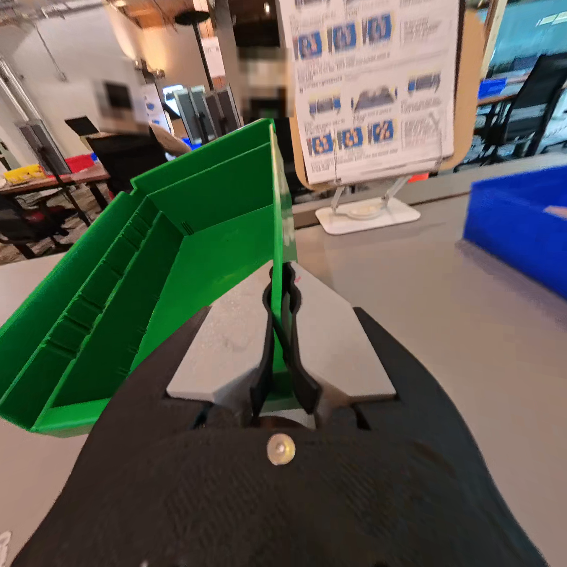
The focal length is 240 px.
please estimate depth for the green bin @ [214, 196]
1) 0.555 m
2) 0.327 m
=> 2)
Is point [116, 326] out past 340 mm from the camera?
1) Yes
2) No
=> 2)
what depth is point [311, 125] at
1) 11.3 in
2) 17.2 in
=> 2)
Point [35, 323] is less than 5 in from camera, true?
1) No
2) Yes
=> 1)
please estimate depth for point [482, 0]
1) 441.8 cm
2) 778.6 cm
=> 1)
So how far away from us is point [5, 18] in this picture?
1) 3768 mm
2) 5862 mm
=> 1)
